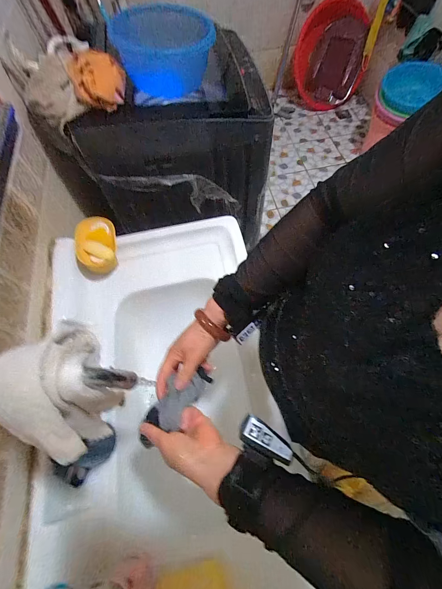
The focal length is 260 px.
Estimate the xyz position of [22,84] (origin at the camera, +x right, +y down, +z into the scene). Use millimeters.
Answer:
(-470, -498, 628)

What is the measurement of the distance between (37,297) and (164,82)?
1.934 ft

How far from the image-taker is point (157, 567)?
43.5cm

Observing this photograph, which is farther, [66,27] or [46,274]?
[66,27]

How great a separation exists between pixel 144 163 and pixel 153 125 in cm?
11.6

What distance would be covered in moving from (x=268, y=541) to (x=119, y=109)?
0.832 meters

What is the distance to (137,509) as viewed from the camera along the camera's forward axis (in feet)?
1.602

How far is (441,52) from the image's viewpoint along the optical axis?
1.529 metres

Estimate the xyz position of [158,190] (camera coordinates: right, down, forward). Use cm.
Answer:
(-18.7, -31.0, 78.9)

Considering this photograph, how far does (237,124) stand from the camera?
26.88 inches

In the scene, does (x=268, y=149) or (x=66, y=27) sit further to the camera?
(x=66, y=27)

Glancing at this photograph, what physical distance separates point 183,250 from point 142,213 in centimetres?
27.3

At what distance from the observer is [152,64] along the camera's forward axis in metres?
0.603

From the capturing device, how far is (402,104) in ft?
5.235

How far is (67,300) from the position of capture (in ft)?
2.003

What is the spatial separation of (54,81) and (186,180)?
0.358 m

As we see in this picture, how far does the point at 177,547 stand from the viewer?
457mm

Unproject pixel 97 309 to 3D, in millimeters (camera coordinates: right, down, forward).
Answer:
(-296, 36, 633)

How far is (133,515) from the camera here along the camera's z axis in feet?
1.571

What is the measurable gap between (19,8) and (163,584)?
1.410 m

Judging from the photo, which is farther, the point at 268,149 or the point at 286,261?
the point at 268,149

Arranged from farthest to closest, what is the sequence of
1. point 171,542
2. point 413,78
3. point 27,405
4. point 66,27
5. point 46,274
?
point 413,78
point 66,27
point 46,274
point 171,542
point 27,405

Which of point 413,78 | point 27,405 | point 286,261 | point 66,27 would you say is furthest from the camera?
point 413,78
